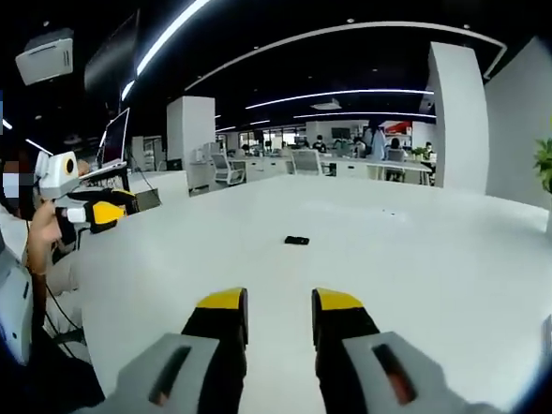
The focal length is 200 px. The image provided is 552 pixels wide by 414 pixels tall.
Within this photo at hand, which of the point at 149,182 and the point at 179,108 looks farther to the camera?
the point at 179,108

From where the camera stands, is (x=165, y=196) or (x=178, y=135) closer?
(x=165, y=196)

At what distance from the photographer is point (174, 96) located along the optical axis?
3547mm

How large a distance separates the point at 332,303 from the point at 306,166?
2423mm

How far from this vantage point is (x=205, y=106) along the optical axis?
389.3 cm

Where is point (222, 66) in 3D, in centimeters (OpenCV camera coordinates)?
(-101.3, -254.8, 272.1)

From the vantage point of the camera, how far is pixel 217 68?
9.167 feet

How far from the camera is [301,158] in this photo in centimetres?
244.6

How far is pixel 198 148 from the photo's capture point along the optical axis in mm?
3918

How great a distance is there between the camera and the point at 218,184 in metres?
3.35

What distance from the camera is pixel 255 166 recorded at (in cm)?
295.3

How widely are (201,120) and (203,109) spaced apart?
0.29m

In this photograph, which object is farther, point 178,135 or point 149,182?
point 178,135

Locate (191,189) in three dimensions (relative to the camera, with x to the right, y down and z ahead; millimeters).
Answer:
(-1852, -368, 3932)

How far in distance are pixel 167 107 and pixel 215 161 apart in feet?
7.92

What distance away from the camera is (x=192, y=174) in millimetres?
3882

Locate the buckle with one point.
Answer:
(298, 240)

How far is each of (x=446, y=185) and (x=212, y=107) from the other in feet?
16.10
